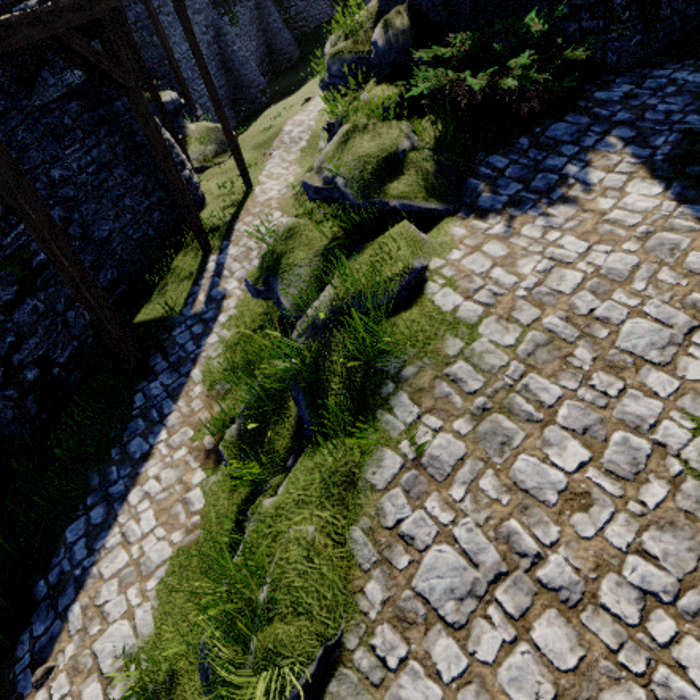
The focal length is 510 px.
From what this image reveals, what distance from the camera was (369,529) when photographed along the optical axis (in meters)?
4.53

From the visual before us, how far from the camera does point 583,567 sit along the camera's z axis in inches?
153

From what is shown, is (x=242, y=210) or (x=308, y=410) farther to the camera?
(x=242, y=210)

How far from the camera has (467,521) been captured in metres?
4.32

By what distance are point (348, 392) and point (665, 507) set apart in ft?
9.78

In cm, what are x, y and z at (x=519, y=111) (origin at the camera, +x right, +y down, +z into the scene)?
(273, -383, 766)

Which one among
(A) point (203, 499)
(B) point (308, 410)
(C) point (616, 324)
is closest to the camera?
(C) point (616, 324)

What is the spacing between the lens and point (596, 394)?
4577mm

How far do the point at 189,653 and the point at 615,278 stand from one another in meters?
6.10

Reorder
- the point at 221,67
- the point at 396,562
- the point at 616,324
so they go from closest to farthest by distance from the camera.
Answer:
the point at 396,562, the point at 616,324, the point at 221,67

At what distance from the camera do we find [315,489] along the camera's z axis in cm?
498

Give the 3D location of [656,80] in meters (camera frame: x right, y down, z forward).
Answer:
(4.77, -4.20, 7.27)

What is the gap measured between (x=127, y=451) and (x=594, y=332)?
23.5 feet

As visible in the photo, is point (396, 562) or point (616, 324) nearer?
point (396, 562)

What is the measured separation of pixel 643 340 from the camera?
4696 mm

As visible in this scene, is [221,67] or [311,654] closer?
[311,654]

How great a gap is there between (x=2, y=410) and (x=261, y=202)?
25.1 feet

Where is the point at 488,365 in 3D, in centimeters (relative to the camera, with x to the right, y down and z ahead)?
(138, 14, 505)

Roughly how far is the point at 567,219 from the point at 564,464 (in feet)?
10.3

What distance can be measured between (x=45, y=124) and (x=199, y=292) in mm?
4767

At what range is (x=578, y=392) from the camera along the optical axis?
464 cm

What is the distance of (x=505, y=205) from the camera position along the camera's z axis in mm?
6565

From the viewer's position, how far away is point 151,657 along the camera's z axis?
5794 mm
